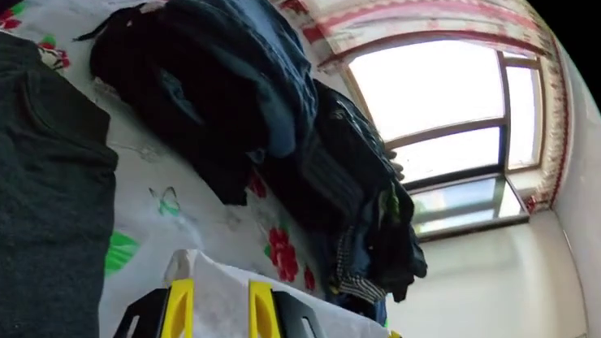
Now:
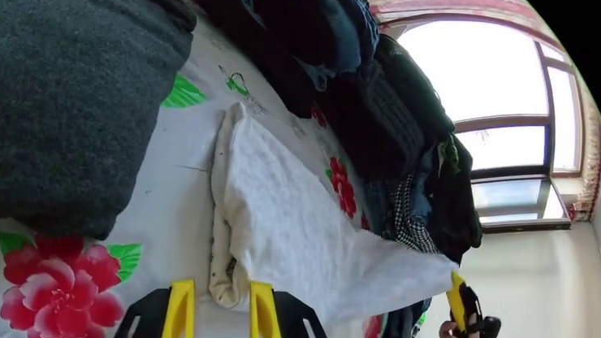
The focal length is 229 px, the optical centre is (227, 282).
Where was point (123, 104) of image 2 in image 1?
out of view
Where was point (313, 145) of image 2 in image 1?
[250, 228]
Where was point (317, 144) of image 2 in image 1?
[255, 222]
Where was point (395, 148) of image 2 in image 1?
[333, 209]
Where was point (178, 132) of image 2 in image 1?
[117, 299]
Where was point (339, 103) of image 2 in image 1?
[277, 172]
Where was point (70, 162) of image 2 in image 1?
out of view
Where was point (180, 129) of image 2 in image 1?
[119, 296]
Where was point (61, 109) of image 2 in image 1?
out of view
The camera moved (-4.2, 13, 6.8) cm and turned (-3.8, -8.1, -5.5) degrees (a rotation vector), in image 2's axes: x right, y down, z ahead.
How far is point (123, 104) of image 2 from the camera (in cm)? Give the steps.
Same point in image 1: out of view, so can't triangulate
Depth ≈ 9.3 cm
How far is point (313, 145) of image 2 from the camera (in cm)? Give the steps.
Same point in image 1: (250, 228)
Lens distortion: too large to triangulate
Depth ≈ 37.3 cm
